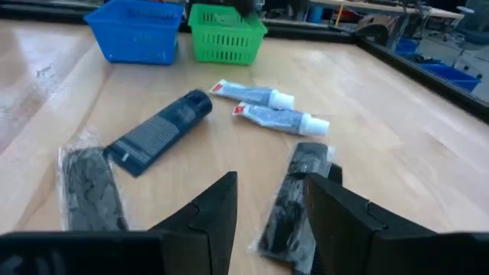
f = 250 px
Prompt: What's the sideways correction so the jaws line up with the dark wrapped packet near (294, 199)?
(A) left: 25 millimeters
(B) right: 25 millimeters
Response: B

Prompt: Is the dark blue tube near (157, 134) less than 300 millimeters from the gripper's fingertips?
(A) Yes
(B) No
Response: A

Prompt: For pointing straight at the dark wrapped packet near (294, 199), is the needed shift up or down in the camera frame?
(A) up
(B) down
Response: B

Prompt: How much distance separates the camera from the dark wrapped packet near (294, 199)?
(A) 113 millimeters
(B) 187 millimeters
Response: B

